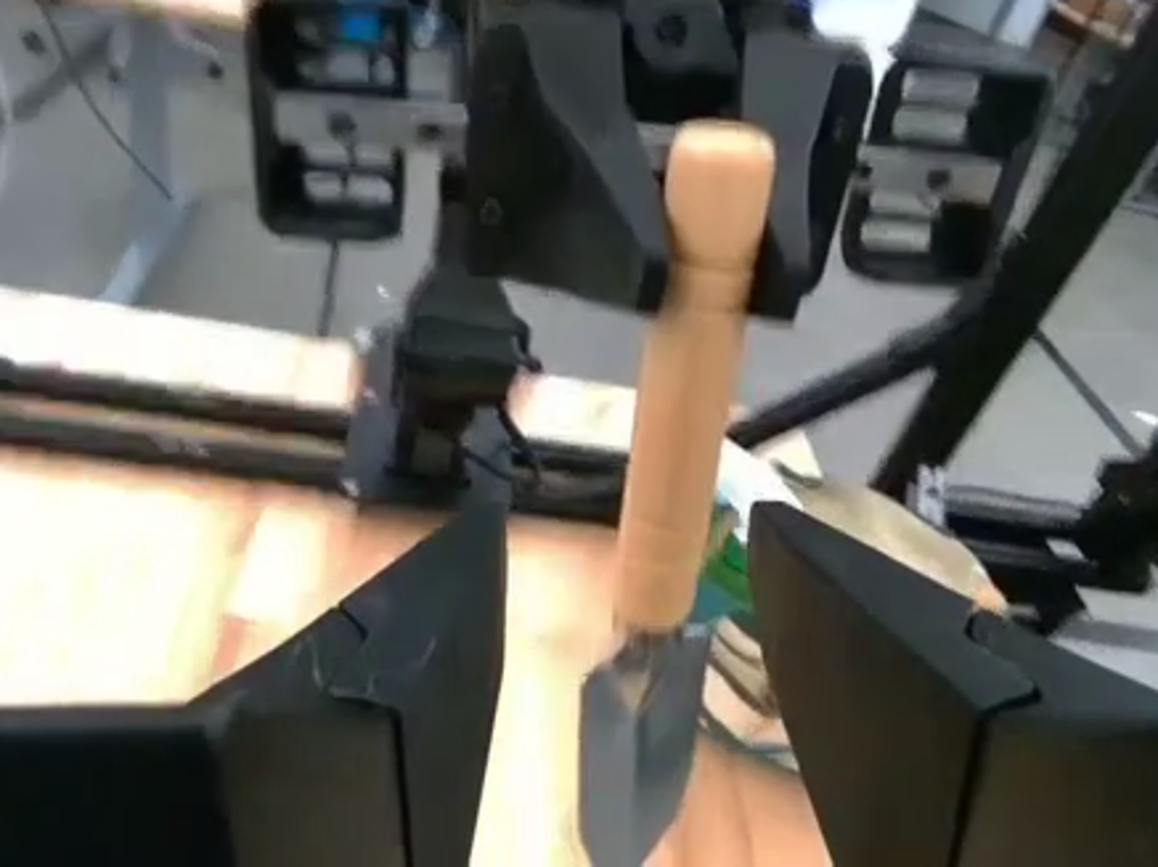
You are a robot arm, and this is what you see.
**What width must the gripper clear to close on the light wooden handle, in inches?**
0.6 inches

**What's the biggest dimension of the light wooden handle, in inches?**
3.7 inches

